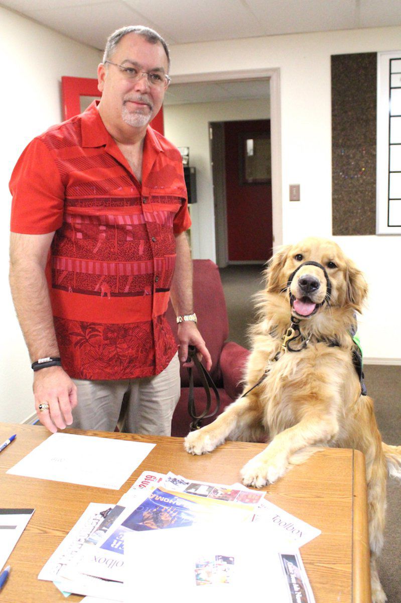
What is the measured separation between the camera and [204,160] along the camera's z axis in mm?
8477

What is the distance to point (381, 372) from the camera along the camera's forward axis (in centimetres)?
436

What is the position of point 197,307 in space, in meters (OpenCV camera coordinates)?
(-0.02, 0.03, 2.88)

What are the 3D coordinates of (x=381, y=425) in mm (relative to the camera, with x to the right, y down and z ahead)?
(1122, 770, 3307)

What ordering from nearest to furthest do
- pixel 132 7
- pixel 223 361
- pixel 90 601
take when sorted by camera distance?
pixel 90 601
pixel 223 361
pixel 132 7

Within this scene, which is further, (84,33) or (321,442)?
(84,33)

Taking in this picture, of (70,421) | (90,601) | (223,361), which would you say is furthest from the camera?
(223,361)

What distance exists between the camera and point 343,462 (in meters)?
1.23

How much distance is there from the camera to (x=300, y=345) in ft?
5.49

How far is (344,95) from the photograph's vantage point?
4.22 m

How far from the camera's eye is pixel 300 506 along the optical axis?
3.49ft

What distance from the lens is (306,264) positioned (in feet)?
5.82

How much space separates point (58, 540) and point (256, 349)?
99 centimetres

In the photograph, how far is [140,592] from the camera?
32.6 inches

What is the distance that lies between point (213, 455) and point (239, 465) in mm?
75

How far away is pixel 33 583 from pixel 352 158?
4.10 m

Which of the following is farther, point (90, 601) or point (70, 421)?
point (70, 421)

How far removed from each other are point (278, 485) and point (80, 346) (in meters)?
0.69

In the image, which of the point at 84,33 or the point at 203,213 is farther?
the point at 203,213

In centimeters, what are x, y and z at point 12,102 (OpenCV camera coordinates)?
(-119, -126, 338)

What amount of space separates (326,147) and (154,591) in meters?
4.06

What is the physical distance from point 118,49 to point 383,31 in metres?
3.31

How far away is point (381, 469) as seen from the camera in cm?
175
